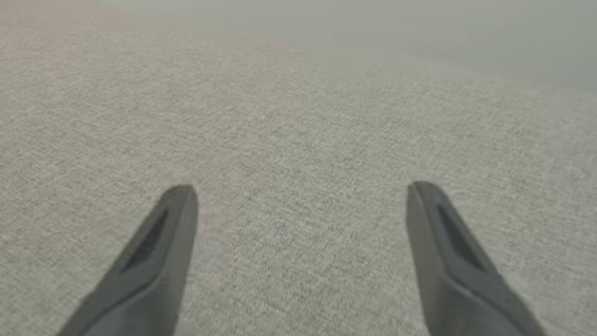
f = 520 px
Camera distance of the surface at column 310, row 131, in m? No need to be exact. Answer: The camera is 0.23 m from the surface at column 310, row 131.
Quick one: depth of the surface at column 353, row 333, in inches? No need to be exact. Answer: Roughly 5 in from the viewpoint.
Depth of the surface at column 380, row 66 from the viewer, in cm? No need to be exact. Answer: 31 cm or so.
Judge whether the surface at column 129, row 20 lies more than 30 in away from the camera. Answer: No
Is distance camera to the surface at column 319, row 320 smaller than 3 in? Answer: No
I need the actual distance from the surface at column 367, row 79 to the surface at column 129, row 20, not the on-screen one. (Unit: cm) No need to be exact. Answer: Estimated: 23 cm.
